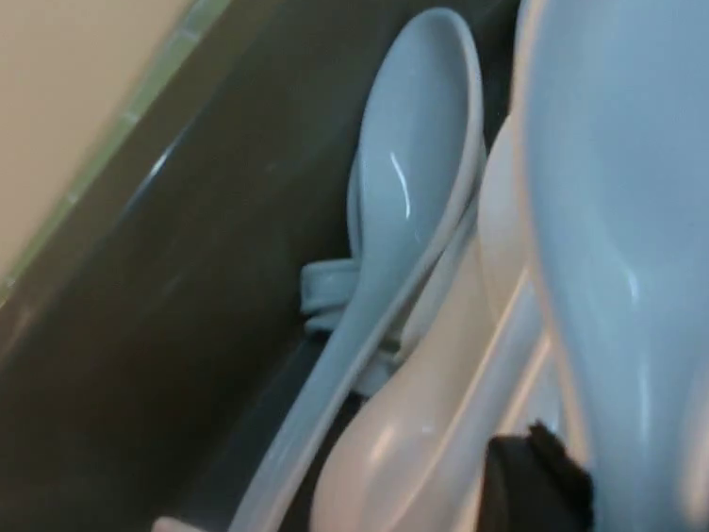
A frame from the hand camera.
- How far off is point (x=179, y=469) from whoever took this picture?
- The depth of point (x=179, y=469) is 0.27 m.
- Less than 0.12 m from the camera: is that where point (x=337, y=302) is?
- Nope.
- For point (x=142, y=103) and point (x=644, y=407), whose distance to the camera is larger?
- Of point (x=142, y=103) and point (x=644, y=407), the one with the larger depth is point (x=142, y=103).
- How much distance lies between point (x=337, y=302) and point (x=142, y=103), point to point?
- Point (x=337, y=302) and point (x=142, y=103) sit about 0.12 m from each other.
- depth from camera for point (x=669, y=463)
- Along the camera's viewing axis, point (x=669, y=463) is 0.09 m out.
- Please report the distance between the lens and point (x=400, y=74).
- From the look of it, point (x=400, y=74) is 0.26 m from the camera.
